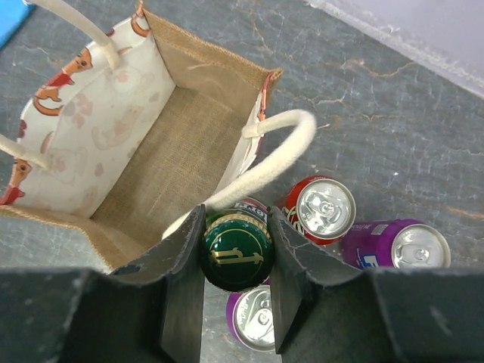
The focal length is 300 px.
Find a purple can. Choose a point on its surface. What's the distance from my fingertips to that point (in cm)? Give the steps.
Where the fingertips would meet: pixel (238, 215), depth ≈ 14.9 cm
Purple can: pixel (401, 243), depth ≈ 26.2 cm
Ahead = object depth - fingertip depth = 26.2 - 14.9 = 11.3 cm
Right of the fingertips ≈ 14.4 cm
Down from the fingertips ≈ 3.8 cm
Straight-line distance = sqrt(ahead^2 + right^2 + down^2) = sqrt(11.3^2 + 14.4^2 + 3.8^2) = 18.7 cm
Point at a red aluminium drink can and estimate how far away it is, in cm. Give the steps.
Location: (320, 206)
Opposite edges: (294, 187), (348, 230)
Apparent span = sqrt((348 - 294)^2 + (230 - 187)^2) = 69 px
True span ≈ 6.1 cm
Distance = focal length * true span / apparent span = 300 * 6.1 / 69 = 26.5 cm
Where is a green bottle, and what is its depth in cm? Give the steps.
Location: (237, 247)
Opposite edges: (202, 245), (272, 245)
Apparent span = 272 - 202 = 70 px
True span ≈ 2.7 cm
Distance = focal length * true span / apparent span = 300 * 2.7 / 70 = 11.6 cm
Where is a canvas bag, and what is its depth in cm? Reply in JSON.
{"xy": [130, 140], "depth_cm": 35.7}
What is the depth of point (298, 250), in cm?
9.1
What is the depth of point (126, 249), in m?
0.245
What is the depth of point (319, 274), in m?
0.071
